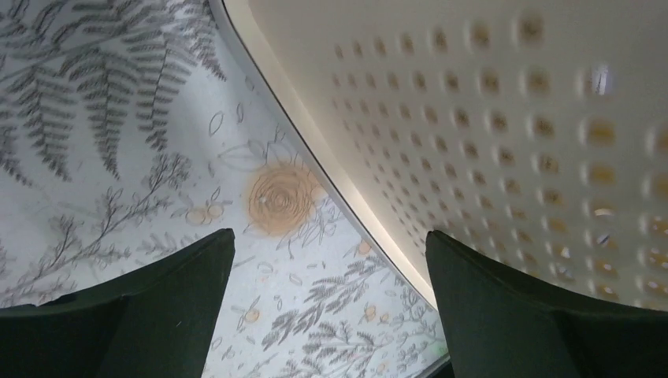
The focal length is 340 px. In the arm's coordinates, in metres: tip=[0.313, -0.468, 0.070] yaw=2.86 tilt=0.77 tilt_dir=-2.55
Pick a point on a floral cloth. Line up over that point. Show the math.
Floral cloth: at (149, 157)
Going straight down, the gripper lands at: (277, 197)
Offset right in the image ≈ -0.063 m
Offset up in the image ≈ 0.031 m
Image right, in the arm's axes = (cos(yaw), sin(yaw)) = (cos(2.86), sin(2.86)) = (-0.961, 0.278)
Image up, in the arm's axes = (-sin(yaw), cos(yaw)) = (-0.278, -0.961)
Move = offset right × image right + offset up × image up = -0.063 × (-0.961, 0.278) + 0.031 × (-0.278, -0.961) = (0.052, -0.047) m
Target = tip + move = (0.313, -0.468) + (0.052, -0.047) = (0.365, -0.515) m
Length of the move = √(0.052² + (-0.047)²) = 0.070 m
Lined up to begin with (within 0.02 m)? 0.070 ≥ 0.02, so no
